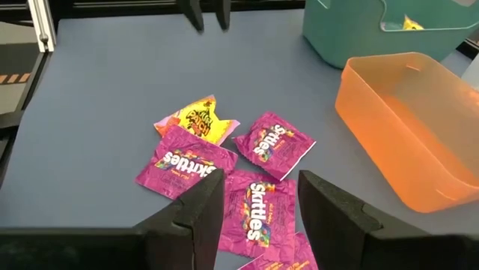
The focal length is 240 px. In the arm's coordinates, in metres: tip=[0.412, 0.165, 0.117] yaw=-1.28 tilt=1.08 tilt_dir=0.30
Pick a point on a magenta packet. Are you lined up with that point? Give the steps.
Magenta packet: at (273, 145)
Where the gripper would land if it went straight down: (254, 255)
Gap right in the image ≈ 0.024 m
Gap up in the image ≈ 0.113 m
Image right, in the arm's axes = (cos(yaw), sin(yaw)) = (cos(-1.28), sin(-1.28)) = (0.287, -0.958)
Image up, in the arm's axes = (-sin(yaw), cos(yaw)) = (0.958, 0.287)
Move = gap right × image right + gap up × image up = 0.024 × (0.287, -0.958) + 0.113 × (0.958, 0.287) = (0.115, 0.009) m
Target = tip + move = (0.412, 0.165) + (0.115, 0.009) = (0.527, 0.174) m
Distance to move = √(0.115² + 0.009²) = 0.115 m
Lined up (within 0.02 m)? 0.115 ≥ 0.02, so no
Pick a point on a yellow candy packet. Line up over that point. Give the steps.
Yellow candy packet: at (197, 118)
Where the gripper would land if it went straight down: (254, 255)
Gap right in the image ≈ -0.062 m
Gap up in the image ≈ 0.138 m
Image right, in the arm's axes = (cos(yaw), sin(yaw)) = (cos(-1.28), sin(-1.28)) = (0.287, -0.958)
Image up, in the arm's axes = (-sin(yaw), cos(yaw)) = (0.958, 0.287)
Move = gap right × image right + gap up × image up = -0.062 × (0.287, -0.958) + 0.138 × (0.958, 0.287) = (0.114, 0.099) m
Target = tip + move = (0.412, 0.165) + (0.114, 0.099) = (0.526, 0.264) m
Distance to move = √(0.114² + 0.099²) = 0.151 m
Lined up to begin with (within 0.02 m)? 0.151 ≥ 0.02, so no
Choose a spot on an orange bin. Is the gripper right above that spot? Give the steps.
Orange bin: at (408, 105)
Where the gripper would land if it went straight down: (254, 255)
Gap right in the image ≈ 0.223 m
Gap up in the image ≈ 0.200 m
Image right, in the arm's axes = (cos(yaw), sin(yaw)) = (cos(-1.28), sin(-1.28)) = (0.287, -0.958)
Image up, in the arm's axes = (-sin(yaw), cos(yaw)) = (0.958, 0.287)
Move = gap right × image right + gap up × image up = 0.223 × (0.287, -0.958) + 0.200 × (0.958, 0.287) = (0.256, -0.156) m
Target = tip + move = (0.412, 0.165) + (0.256, -0.156) = (0.668, 0.009) m
Distance to move = √(0.256² + (-0.156)²) = 0.300 m
Lined up (within 0.02 m)? 0.300 ≥ 0.02, so no
